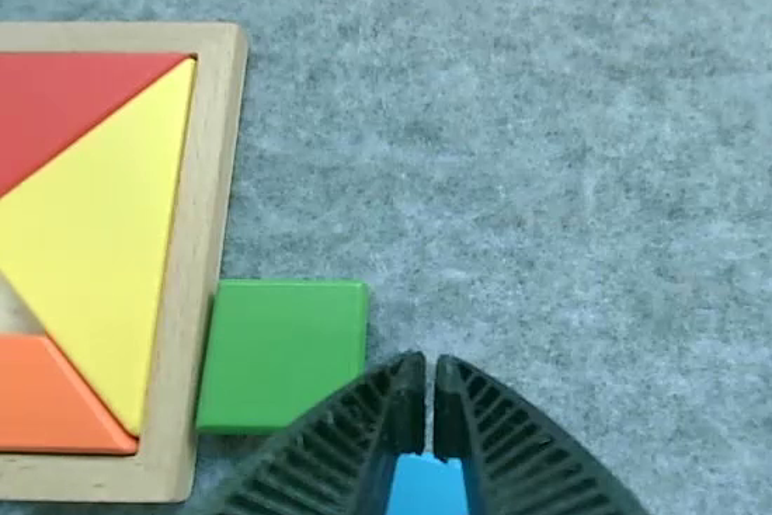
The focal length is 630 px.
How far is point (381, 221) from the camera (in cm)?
16.3
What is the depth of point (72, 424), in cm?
13.9
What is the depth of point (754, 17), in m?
0.182
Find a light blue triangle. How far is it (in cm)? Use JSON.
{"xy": [428, 503], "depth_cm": 13.6}
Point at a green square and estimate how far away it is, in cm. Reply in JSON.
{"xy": [285, 347], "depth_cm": 14.5}
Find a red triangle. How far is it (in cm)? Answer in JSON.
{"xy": [61, 94], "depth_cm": 16.3}
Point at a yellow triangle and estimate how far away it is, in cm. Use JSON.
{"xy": [86, 225], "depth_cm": 15.2}
